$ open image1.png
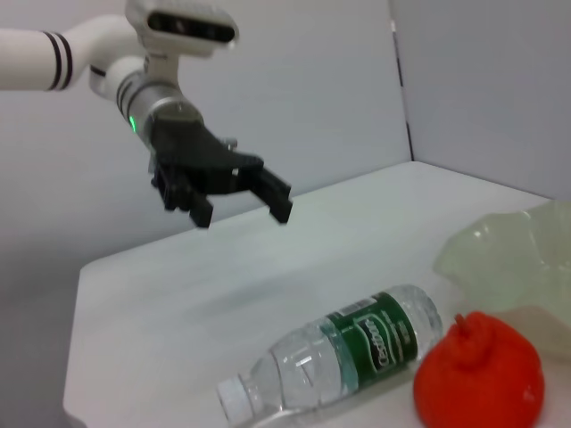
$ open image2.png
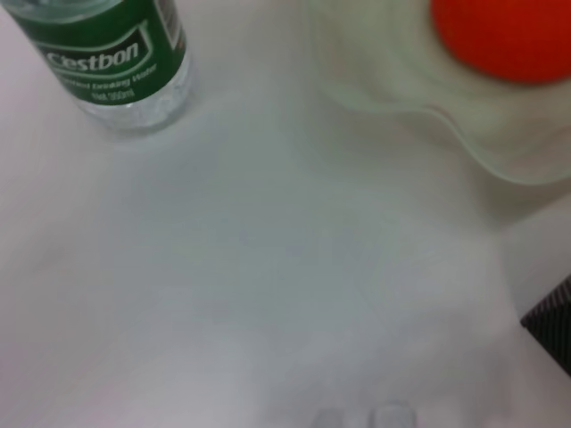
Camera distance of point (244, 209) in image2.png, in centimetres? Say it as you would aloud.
Twenty-four centimetres.
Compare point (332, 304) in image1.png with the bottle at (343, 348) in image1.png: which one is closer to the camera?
The bottle at (343, 348) in image1.png.
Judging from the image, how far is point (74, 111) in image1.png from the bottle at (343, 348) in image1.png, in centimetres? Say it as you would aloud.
Fifty-eight centimetres.
